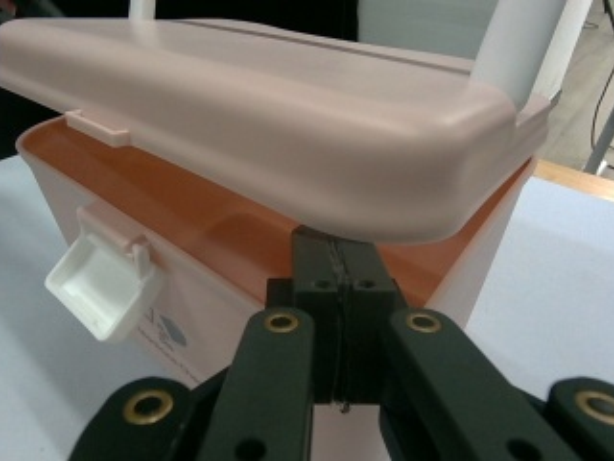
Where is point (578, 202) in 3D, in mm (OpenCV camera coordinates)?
(242, -25, 380)

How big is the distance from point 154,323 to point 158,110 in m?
0.125

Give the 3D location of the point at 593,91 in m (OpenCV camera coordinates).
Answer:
(1.525, -0.741, 2.265)

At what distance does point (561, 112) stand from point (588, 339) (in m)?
2.192

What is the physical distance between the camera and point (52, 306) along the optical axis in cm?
28.1

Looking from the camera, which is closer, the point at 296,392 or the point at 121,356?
the point at 296,392

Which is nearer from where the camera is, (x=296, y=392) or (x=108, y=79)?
(x=296, y=392)

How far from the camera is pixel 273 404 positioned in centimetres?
5.3

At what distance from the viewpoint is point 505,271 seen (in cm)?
31.1

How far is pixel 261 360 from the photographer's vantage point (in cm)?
6.1

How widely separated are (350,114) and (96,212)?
121 millimetres

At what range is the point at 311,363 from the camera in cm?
6.2

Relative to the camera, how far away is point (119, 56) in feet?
0.363

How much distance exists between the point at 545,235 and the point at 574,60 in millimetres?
2965

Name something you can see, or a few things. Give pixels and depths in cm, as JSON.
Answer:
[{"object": "white latch", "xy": [102, 283], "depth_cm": 15.4}, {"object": "lid", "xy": [269, 106], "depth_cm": 7.7}]

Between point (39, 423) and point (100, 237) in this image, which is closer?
point (100, 237)

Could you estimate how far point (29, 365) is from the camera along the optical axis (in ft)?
0.805

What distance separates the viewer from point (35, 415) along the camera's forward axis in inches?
8.71
